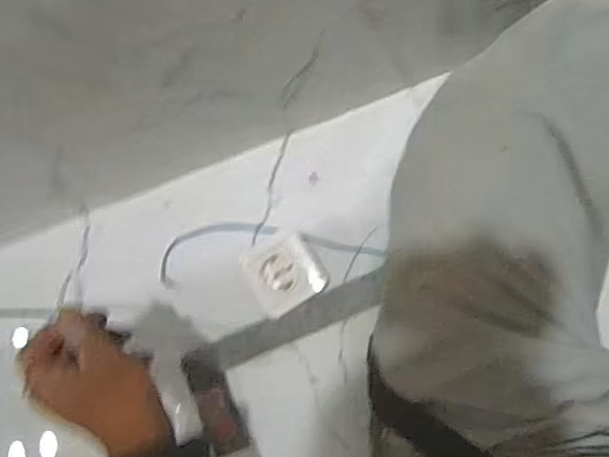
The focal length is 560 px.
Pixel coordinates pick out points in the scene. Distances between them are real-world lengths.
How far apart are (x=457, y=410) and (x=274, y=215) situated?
0.345m

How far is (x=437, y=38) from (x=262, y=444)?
482 mm

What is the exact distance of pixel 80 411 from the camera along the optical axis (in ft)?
1.543

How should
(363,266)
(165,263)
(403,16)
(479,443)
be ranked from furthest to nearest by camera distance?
1. (165,263)
2. (363,266)
3. (403,16)
4. (479,443)

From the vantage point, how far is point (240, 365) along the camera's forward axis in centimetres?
67.8

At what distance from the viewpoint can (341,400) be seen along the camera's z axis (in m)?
0.634

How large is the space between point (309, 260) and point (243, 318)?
10.9cm

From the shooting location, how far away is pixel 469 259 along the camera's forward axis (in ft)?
1.291

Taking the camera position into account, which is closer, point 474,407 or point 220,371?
point 474,407

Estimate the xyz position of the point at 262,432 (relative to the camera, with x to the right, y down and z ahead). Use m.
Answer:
(-0.043, 0.236, 0.665)

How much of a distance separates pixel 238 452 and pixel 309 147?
1.192 ft

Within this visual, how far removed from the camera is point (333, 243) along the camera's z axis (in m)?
0.637

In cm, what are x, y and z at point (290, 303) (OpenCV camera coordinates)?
(-1.0, 8.4, 64.4)

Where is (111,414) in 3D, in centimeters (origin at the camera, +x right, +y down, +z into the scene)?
(-14.0, 14.2, 46.5)

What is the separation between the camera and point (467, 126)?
0.393 metres

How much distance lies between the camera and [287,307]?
64.3 cm

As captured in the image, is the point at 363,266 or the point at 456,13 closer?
the point at 456,13

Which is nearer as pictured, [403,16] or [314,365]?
[403,16]

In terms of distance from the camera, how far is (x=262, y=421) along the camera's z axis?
2.189ft

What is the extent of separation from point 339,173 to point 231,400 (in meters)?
0.291

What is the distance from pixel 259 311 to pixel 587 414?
1.237ft

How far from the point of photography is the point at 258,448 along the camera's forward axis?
665 mm

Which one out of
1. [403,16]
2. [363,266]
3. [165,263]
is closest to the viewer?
[403,16]
